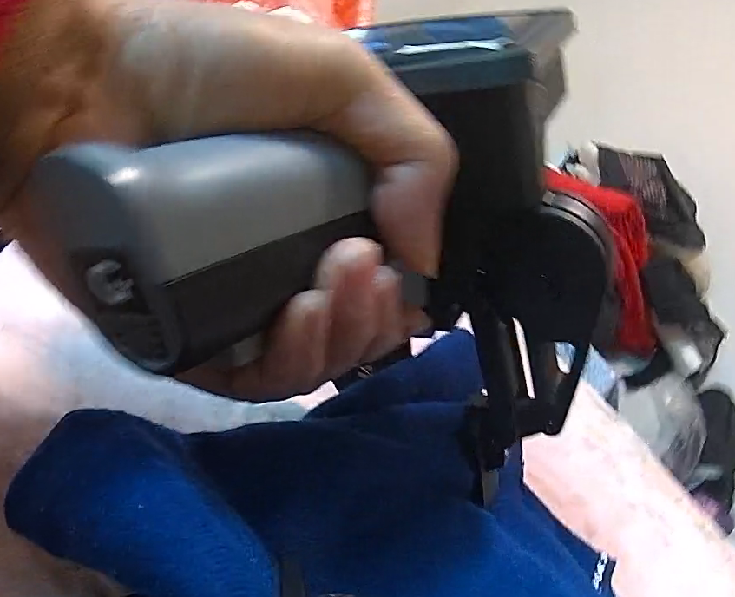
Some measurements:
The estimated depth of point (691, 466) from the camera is 1.844 m.
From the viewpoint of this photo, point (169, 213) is 0.124 m away.
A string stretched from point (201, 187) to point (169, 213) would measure 0.010 m.
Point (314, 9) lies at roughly 1.181 m from the camera.
